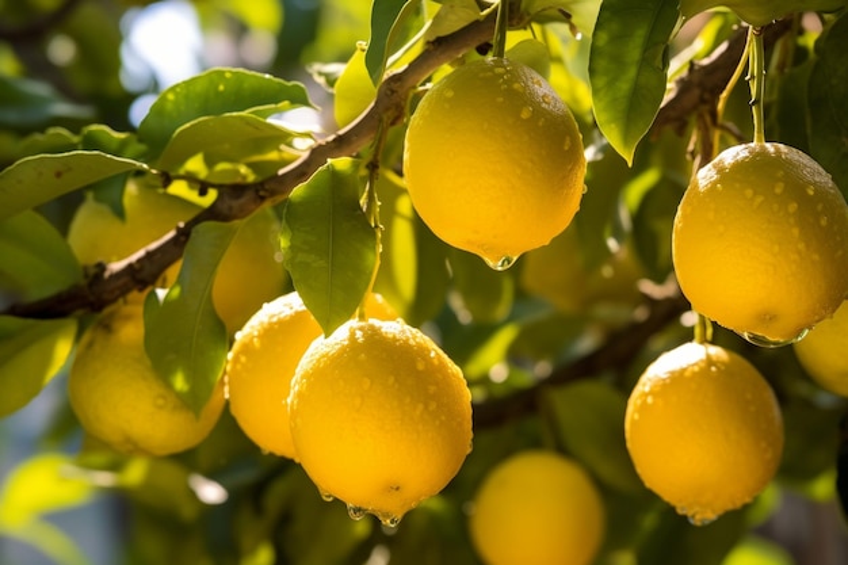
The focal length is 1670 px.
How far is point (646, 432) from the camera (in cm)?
64.4
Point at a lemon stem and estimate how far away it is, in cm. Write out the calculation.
Pixel: (373, 212)
Edge pixels: (366, 319), (381, 121)
Size in pixels = sqrt((381 - 366)^2 + (319 - 121)^2) = 199 px
Physical size: about 7.4 cm
Distance from the camera = focal length * physical size / size in pixels = 1670 * 7.4 / 199 = 62.1 cm
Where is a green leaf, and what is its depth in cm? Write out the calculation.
Pixel: (191, 320)
Edge pixels: (180, 397), (205, 222)
Size in pixels = sqrt((205 - 180)^2 + (397 - 222)^2) = 177 px
Physical size: about 7.0 cm
Distance from the camera = focal length * physical size / size in pixels = 1670 * 7.0 / 177 = 66.0 cm
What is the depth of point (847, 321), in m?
0.64
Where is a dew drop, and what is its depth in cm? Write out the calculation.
Pixel: (770, 340)
Edge pixels: (740, 335), (806, 333)
Size in pixels = sqrt((806 - 740)^2 + (335 - 333)^2) = 66 px
Physical size: about 2.4 cm
Distance from the camera = focal length * physical size / size in pixels = 1670 * 2.4 / 66 = 60.7 cm
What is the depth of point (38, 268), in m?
0.71
